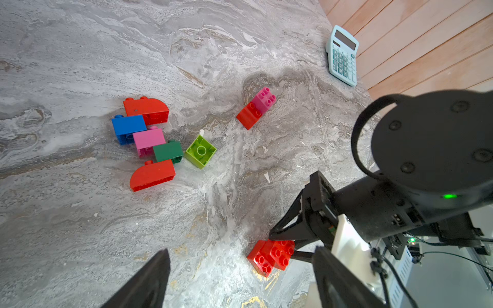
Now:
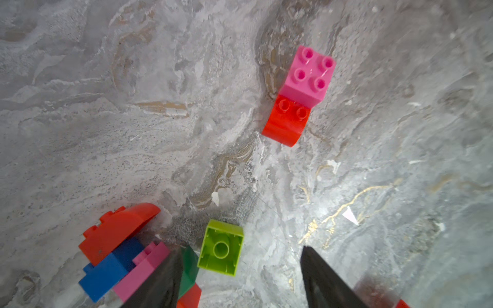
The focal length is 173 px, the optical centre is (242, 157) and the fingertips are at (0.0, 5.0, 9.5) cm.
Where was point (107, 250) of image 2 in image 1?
[140, 112]
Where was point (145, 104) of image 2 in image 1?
[182, 70]
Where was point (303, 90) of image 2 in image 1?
[262, 101]
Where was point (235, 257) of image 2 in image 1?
[206, 160]
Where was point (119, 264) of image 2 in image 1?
[144, 123]
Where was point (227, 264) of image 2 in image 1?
[201, 161]
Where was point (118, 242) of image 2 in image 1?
[148, 112]
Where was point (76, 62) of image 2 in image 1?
[153, 30]
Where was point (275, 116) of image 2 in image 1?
[245, 108]
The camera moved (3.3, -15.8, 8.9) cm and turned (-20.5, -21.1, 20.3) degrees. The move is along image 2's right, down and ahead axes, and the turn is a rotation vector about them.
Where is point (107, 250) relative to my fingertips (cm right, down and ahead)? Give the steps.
In image 1: (140, 112)
Lens distortion: small
Corrected for the turn = (140, 112) rotated by (20.5, 21.1, -20.3) degrees = (186, 79)
Disparity in y = 79 - 250 = -171 px
Pixels from centre = 79 - 157 = -78 px
Depth = (focal length * move down - pixels from centre * move ahead) / disparity = (173 * (-15.8) - (-78) * 8.9) / (-171) = (-2733.4 - (-694.2)) / (-171) = -2039.2 / (-171) = 11.9 cm
Right of the camera: about -9.2 cm
Down from the camera: about 6.0 cm
Offset = (right, down, depth) - fingertips = (-9.2, 6.0, 11.9) - (0.0, 5.0, 9.5) = (-9.2, 1.0, 2.4) cm
If I closed now, would that point be between the fingertips? no
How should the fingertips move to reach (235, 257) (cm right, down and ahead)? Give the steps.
In image 1: (206, 160)
Lens distortion: small
Corrected for the turn = (206, 160) rotated by (20.5, 21.1, -20.3) degrees = (262, 98)
Disparity in y = 98 - 257 = -159 px
Pixels from centre = 98 - 157 = -59 px
Depth = (focal length * move down - pixels from centre * move ahead) / disparity = (173 * (-15.8) - (-59) * 8.9) / (-159) = (-2733.4 - (-525.1)) / (-159) = -2208.3 / (-159) = 13.9 cm
Right of the camera: about -0.5 cm
Down from the camera: about 7.5 cm
Offset = (right, down, depth) - fingertips = (-0.5, 7.5, 13.9) - (0.0, 5.0, 9.5) = (-0.5, 2.5, 4.4) cm
If I closed now, would that point be between the fingertips? no
